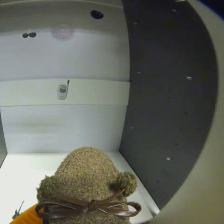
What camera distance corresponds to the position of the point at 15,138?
0.35 metres

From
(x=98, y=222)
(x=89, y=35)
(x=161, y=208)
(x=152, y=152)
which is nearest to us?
(x=98, y=222)

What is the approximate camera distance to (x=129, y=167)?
0.39m

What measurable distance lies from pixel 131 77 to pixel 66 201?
1.234ft

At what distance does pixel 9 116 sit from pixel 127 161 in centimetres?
35.2

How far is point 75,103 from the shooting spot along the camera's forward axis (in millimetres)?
387

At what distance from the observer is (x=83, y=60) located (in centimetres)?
36.9

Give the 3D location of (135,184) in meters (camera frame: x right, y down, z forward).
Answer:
(0.027, 0.076, 0.131)

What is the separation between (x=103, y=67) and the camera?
0.39m

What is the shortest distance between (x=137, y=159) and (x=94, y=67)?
28.2cm

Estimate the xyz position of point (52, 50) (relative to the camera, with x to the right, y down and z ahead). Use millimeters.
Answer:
(-130, -179, 334)

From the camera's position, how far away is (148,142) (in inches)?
13.05

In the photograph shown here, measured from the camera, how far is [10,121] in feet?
1.10

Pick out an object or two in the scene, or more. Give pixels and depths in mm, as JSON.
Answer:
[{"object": "fuzzy brown shoe", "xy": [86, 196], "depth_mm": 107}, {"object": "back panel", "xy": [62, 55], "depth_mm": 347}]

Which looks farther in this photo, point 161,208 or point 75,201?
point 161,208

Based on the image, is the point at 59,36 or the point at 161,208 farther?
the point at 59,36

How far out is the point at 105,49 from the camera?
0.38 metres

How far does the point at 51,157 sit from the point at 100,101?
0.22 metres
